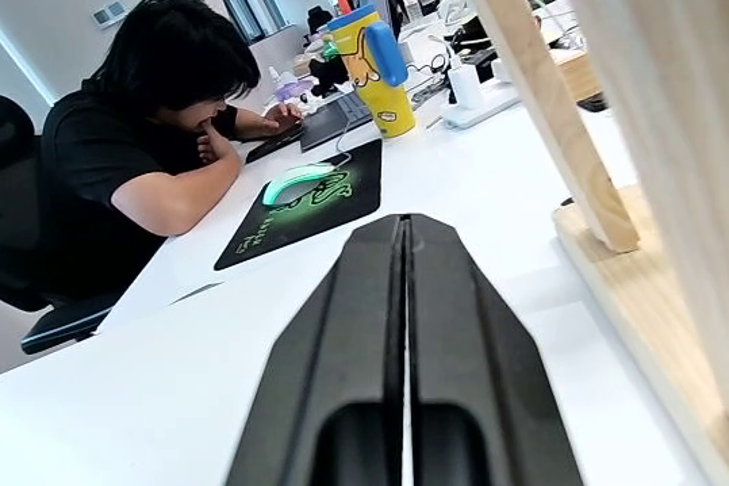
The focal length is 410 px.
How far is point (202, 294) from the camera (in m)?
0.50
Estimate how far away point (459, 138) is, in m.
0.60
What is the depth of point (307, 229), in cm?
54.1
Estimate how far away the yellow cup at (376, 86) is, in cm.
66.4
